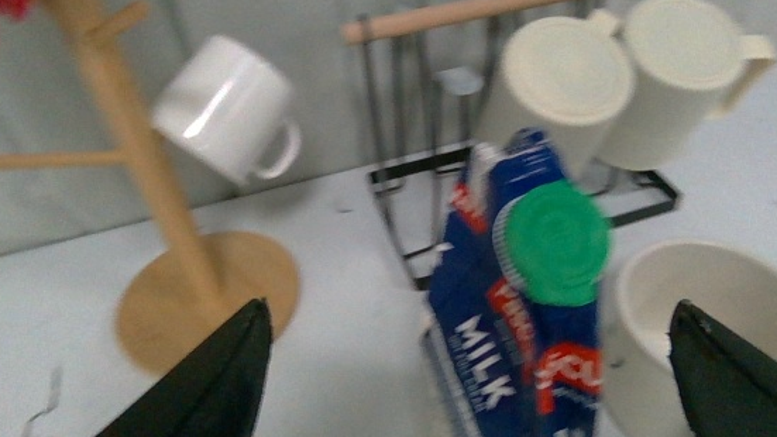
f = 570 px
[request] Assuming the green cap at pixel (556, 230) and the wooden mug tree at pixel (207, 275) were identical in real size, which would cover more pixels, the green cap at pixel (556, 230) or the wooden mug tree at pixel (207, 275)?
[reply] the green cap
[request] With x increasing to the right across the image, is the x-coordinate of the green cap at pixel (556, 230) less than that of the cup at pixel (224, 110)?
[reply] no
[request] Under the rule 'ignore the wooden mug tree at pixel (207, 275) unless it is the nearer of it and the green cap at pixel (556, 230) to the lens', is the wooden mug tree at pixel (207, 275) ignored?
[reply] yes
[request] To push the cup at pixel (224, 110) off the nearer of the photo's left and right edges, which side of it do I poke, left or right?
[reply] right
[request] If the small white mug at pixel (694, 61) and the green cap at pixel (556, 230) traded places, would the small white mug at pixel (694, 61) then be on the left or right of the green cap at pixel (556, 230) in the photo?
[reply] left
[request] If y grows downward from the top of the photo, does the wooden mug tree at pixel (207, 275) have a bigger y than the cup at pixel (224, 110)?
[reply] yes
